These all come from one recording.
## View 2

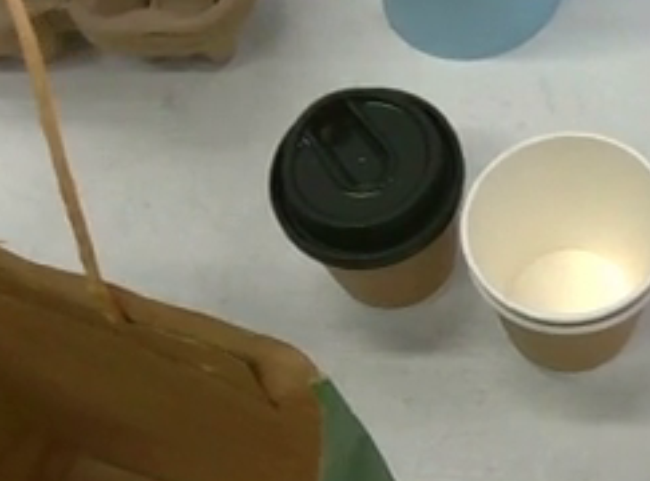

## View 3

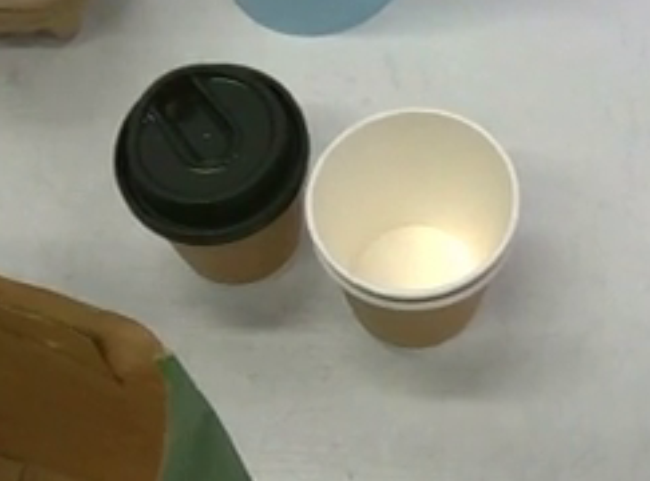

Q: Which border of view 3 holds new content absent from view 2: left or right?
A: Right
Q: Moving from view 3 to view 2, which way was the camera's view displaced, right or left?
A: Left
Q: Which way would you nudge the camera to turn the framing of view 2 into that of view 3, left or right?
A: Right
